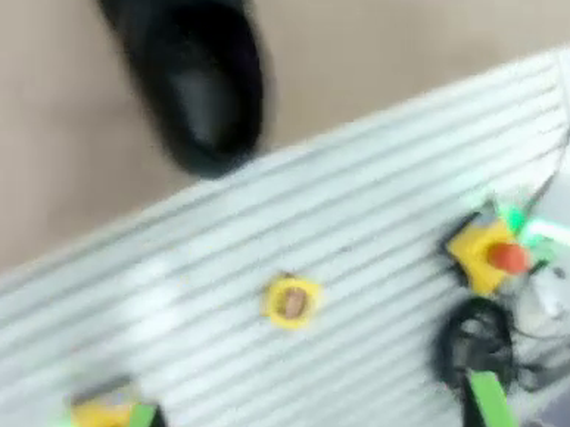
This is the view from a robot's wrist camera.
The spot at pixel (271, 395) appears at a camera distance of 62.6 cm.
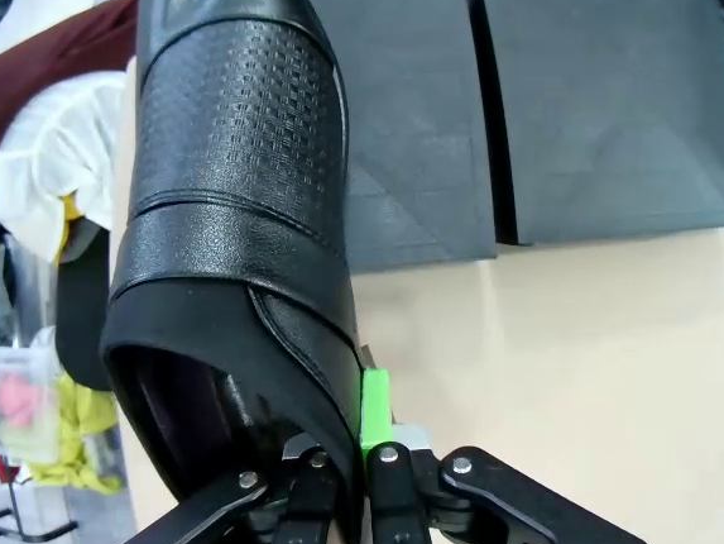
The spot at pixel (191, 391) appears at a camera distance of 13.4 cm.
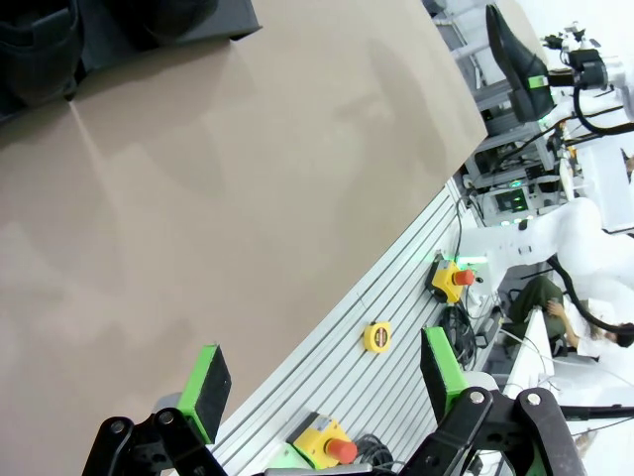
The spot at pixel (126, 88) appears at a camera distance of 31.9 cm.
